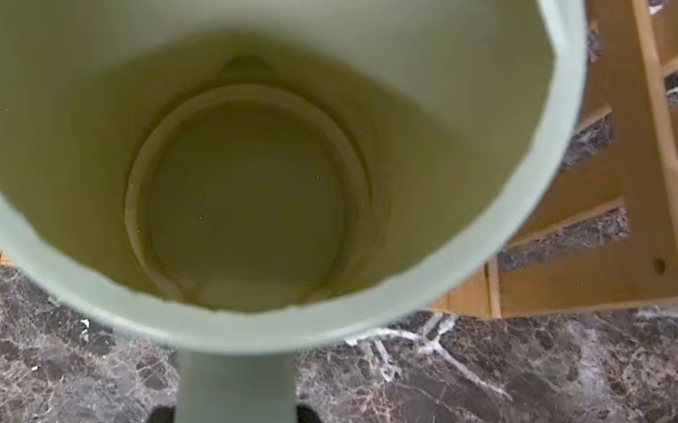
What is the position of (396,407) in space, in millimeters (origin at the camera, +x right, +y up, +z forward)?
(27, -97, 297)

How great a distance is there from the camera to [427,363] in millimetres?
305

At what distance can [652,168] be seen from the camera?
7.46 inches

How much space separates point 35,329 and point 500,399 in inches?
10.33

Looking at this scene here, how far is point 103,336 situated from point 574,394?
261 millimetres

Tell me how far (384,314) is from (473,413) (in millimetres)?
266

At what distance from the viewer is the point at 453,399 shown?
30.4cm

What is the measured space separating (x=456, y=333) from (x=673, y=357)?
0.386ft

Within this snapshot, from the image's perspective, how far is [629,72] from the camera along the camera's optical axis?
20.3 cm

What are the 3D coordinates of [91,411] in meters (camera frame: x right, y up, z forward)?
(-0.137, -0.103, 0.264)

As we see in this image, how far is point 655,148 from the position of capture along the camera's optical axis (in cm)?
18.9

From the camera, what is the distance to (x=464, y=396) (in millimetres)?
306

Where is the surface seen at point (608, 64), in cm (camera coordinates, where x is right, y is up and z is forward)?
(10.1, 5.5, 21.4)

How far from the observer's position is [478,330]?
1.034 feet

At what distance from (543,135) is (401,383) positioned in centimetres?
24.9

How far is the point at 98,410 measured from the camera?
264 millimetres

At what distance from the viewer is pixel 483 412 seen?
1.003ft
